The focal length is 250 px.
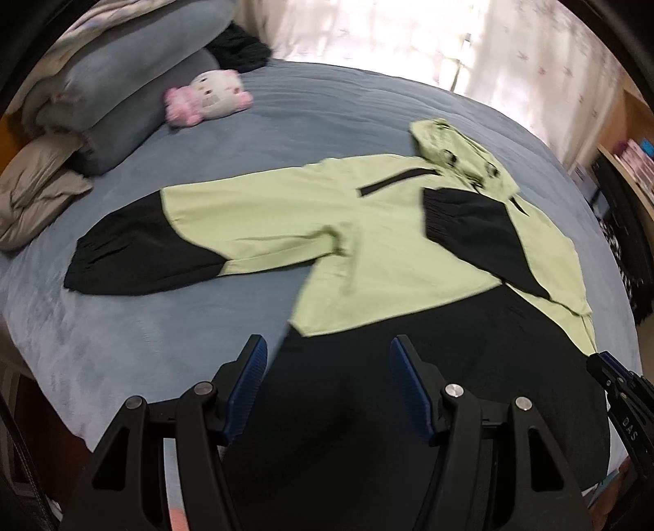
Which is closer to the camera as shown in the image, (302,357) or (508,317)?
(302,357)

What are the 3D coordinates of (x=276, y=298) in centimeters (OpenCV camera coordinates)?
(-5.3, 2.4, 26.8)

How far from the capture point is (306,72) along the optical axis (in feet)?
2.492

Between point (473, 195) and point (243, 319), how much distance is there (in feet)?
1.457

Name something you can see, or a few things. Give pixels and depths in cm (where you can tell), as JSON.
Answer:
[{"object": "blue bed", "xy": [164, 327], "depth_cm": 23.0}, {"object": "pink-and-white plush toy", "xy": [209, 98], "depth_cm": 45.9}, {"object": "beige folded cloth", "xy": [37, 196]}, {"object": "black hem", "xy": [371, 402], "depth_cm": 20.5}, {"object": "black cuff", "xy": [135, 253], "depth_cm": 26.8}]

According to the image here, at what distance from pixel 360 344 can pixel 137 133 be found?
68.3 cm

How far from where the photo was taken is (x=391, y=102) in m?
0.631

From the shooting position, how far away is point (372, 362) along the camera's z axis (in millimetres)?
229

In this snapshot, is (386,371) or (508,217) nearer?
(386,371)

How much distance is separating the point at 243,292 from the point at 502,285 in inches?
14.03

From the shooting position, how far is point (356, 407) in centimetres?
20.2

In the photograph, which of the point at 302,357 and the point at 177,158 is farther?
the point at 177,158

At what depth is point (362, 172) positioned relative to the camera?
1.339ft

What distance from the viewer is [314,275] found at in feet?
0.927

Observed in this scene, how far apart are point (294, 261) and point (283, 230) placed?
4.1 cm

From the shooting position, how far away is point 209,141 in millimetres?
452

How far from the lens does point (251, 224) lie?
30.5cm

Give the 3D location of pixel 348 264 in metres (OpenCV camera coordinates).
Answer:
(0.026, -0.013, 0.287)
